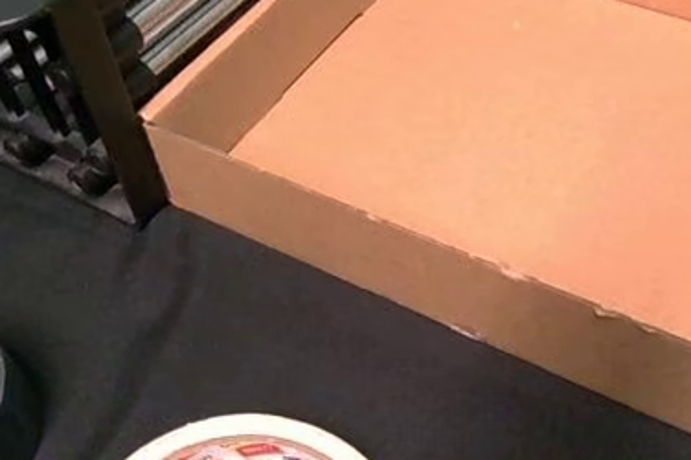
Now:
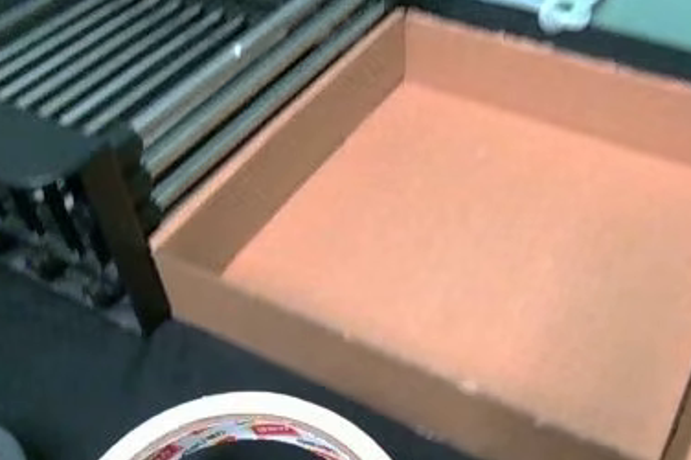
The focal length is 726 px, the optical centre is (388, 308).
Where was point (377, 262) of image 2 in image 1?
[402, 144]
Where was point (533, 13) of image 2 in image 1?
out of view
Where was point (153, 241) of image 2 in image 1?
[145, 113]
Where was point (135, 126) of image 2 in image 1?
out of view
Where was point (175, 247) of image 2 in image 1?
[171, 120]
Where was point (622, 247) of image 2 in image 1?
[680, 127]
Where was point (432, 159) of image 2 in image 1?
[462, 32]
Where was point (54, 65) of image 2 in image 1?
out of view
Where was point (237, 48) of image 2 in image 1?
out of view
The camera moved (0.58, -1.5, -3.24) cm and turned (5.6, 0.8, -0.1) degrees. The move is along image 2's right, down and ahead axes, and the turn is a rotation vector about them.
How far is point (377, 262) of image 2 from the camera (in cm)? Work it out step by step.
In image 1: (402, 144)
Lens distortion: small
Without the rotation = (402, 144) rotated by (-5.6, -0.8, 0.1) degrees = (392, 217)
Parallax in y = 217 - 262 = -45 px
Pixels from centre = 217 - 308 = -91 px
Depth = (focal length · move down - pixels from centre · move ahead) / parallax = (726 · (-1.5) - (-91) · (-3.24)) / (-45) = (-1089 - 294.84) / (-45) = -1383.84 / (-45) = 30.8 cm
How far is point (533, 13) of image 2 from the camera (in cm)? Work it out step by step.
In image 1: out of view, so can't triangulate
Depth ≈ 44.9 cm
